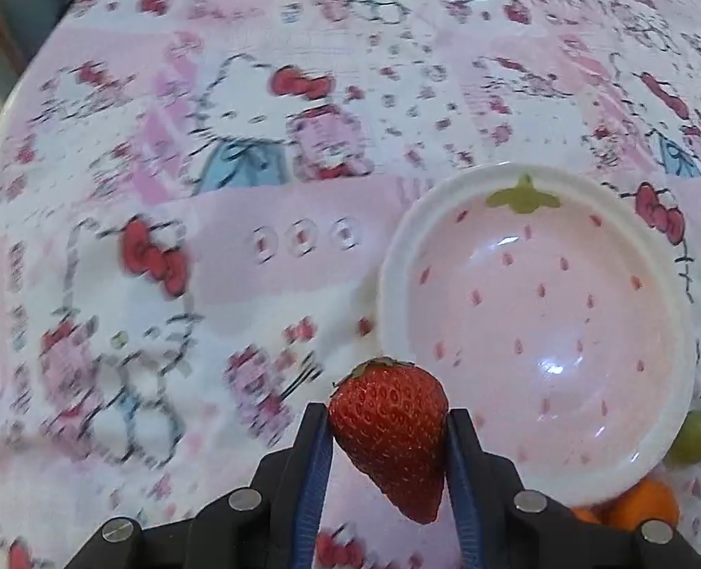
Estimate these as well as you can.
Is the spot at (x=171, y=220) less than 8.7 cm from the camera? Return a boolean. False
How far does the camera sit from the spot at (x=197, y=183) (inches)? 8.9
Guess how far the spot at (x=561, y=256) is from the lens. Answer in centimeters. 24.9
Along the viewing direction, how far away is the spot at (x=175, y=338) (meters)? 0.210
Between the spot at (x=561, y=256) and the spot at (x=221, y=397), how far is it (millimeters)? 217
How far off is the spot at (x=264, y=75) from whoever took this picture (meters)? 0.277
